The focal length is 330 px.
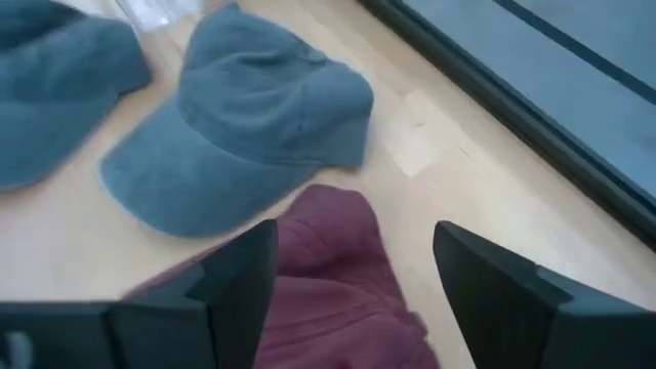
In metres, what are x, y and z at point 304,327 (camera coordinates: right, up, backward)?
(-0.012, -0.077, -0.181)

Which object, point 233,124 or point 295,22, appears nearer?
point 233,124

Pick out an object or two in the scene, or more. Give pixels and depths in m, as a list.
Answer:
- maroon cap (328, 287): 0.192 m

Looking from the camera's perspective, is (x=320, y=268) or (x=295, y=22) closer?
(x=320, y=268)

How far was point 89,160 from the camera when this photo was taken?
11.47 inches

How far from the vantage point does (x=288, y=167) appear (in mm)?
262

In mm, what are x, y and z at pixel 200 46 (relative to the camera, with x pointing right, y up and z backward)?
(-101, 111, -264)

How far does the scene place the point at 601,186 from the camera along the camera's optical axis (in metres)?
0.251

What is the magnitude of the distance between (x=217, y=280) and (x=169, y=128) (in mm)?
211

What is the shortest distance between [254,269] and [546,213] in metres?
0.251

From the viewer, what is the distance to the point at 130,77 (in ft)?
1.042

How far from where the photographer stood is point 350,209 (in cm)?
22.4

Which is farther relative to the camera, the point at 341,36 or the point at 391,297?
the point at 341,36

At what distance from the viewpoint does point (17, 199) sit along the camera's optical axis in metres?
0.279

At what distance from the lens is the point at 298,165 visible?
0.266m

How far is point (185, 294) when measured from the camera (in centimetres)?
6.1

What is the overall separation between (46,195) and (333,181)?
24.3 cm

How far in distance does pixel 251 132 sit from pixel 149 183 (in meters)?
0.081
